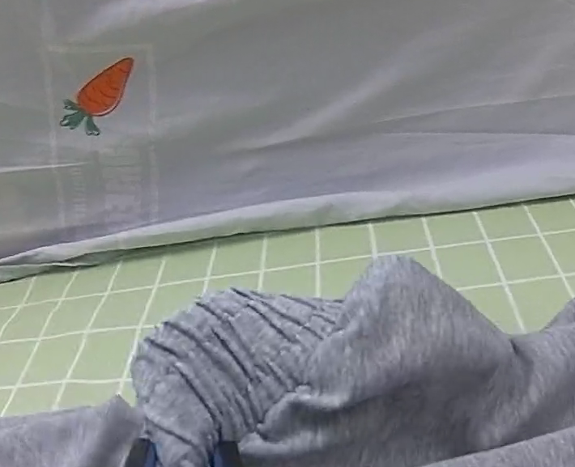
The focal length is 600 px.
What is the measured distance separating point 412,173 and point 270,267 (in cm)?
12.6

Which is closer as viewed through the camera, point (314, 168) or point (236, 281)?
point (236, 281)

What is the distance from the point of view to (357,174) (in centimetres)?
44.0

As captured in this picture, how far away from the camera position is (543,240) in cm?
37.2

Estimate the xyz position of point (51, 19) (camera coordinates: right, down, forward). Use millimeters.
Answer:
(-155, -151, 372)

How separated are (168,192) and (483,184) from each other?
23.4cm

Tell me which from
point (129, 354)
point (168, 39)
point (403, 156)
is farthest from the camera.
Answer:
point (403, 156)

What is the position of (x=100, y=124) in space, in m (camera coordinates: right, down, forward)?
(-0.134, -0.082, 0.423)

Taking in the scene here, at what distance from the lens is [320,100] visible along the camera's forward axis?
42.0 cm

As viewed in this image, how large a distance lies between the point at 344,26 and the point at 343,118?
2.65 inches

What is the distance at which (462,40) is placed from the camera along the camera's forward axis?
396mm

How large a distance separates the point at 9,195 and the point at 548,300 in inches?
15.50

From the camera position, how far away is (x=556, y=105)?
1.339 ft

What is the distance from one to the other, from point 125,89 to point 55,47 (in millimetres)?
59

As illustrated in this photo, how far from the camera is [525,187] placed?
410 millimetres

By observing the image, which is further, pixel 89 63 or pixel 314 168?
pixel 314 168

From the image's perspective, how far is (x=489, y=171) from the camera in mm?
425

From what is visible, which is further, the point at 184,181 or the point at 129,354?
the point at 184,181

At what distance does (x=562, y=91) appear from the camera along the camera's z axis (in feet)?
1.324

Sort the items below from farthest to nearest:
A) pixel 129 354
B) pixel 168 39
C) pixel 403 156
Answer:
pixel 403 156 > pixel 168 39 > pixel 129 354

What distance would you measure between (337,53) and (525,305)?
205mm

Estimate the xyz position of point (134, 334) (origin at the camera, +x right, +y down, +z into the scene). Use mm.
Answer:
(-96, 63, 368)

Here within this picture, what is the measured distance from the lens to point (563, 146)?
0.413m
